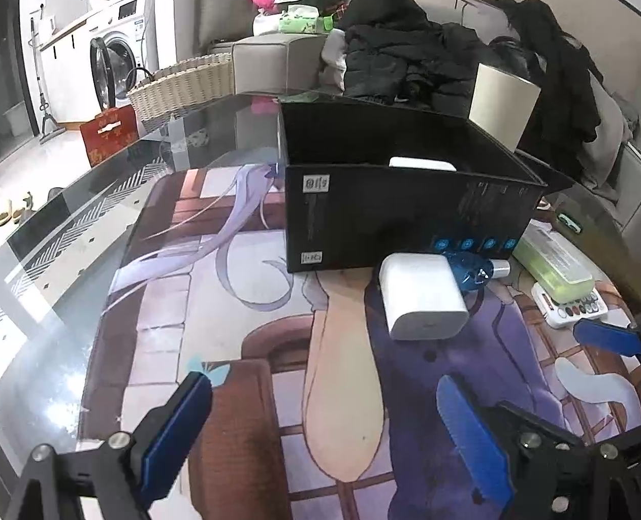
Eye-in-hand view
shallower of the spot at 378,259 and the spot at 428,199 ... The spot at 428,199.
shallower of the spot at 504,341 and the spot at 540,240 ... The spot at 504,341.
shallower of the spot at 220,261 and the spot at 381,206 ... The spot at 381,206.
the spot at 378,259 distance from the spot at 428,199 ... 0.05 metres.
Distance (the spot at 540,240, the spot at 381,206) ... 0.16 metres.
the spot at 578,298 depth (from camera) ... 0.17 metres.
